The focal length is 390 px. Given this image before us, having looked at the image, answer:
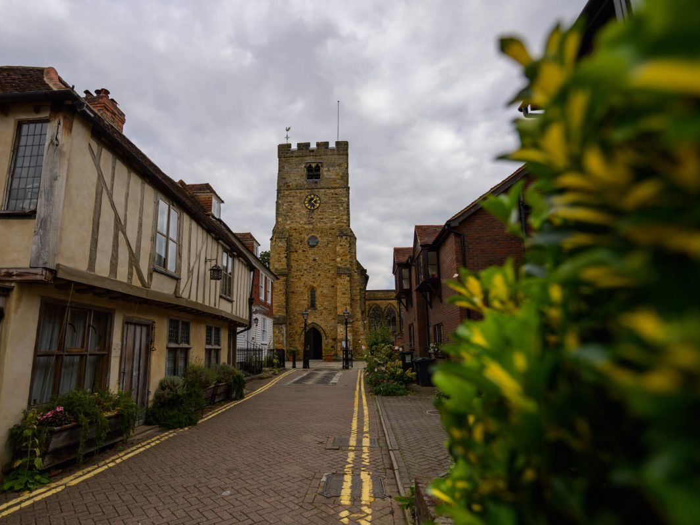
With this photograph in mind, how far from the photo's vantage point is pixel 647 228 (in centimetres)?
65

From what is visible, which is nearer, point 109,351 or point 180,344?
point 109,351

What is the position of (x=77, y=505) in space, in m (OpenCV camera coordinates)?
(-3.25, 2.90, 4.67)

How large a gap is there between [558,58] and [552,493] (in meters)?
1.02

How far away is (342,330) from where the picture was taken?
3335 cm

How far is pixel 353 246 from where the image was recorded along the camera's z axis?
116 feet

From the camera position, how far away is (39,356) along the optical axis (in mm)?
6213

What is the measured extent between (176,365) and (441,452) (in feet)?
24.4

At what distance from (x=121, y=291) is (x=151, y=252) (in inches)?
76.6

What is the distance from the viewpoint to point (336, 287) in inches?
1373

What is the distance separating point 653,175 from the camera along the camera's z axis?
75 cm

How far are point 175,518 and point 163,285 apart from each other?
6.21m

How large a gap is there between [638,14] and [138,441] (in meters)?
9.09

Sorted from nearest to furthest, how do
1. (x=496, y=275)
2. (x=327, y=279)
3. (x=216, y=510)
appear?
1. (x=496, y=275)
2. (x=216, y=510)
3. (x=327, y=279)

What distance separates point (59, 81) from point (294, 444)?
787 centimetres

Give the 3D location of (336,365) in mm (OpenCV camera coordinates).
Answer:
(-945, 7450, 28147)

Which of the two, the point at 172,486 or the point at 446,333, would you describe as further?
the point at 446,333

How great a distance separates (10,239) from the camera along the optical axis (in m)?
6.13

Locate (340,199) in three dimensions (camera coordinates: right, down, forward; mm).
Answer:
(-917, -5913, 36443)

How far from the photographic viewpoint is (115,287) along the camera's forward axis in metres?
7.19

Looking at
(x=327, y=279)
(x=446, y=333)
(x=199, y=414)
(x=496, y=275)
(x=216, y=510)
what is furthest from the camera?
(x=327, y=279)

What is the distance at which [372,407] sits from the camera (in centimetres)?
1118
